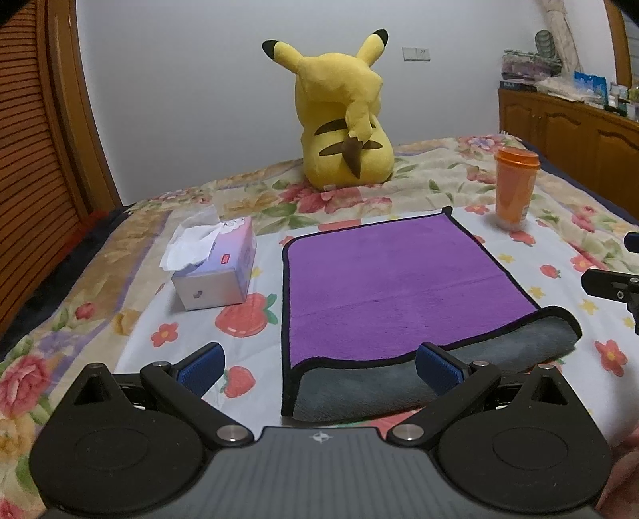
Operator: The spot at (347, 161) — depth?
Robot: Roughly 63.7 cm.
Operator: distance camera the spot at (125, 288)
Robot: Roughly 45.6 cm.
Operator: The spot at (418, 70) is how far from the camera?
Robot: Roughly 135.4 cm.
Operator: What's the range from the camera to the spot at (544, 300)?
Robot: Roughly 29.1 cm.
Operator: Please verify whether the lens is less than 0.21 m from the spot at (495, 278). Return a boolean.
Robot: False
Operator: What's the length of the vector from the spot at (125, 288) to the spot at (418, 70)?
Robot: Roughly 177.0 cm.
